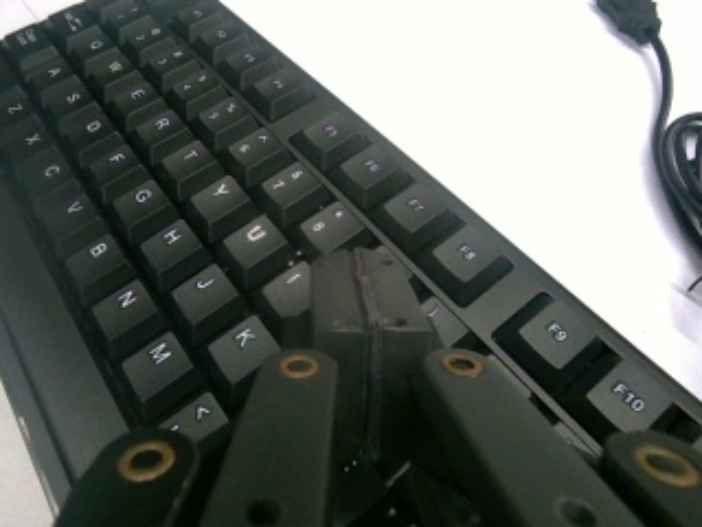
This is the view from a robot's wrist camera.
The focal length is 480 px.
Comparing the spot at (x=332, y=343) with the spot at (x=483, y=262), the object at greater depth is the spot at (x=483, y=262).
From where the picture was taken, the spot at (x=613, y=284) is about 0.15 m away.
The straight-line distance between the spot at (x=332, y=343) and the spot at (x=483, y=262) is 0.06 m.
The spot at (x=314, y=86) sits 0.16 m from the camera.
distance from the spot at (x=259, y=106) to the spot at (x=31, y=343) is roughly 0.10 m
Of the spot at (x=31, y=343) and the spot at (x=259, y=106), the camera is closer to the spot at (x=31, y=343).
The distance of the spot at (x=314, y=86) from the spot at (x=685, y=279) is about 0.13 m.
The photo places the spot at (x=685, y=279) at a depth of 0.15 m.
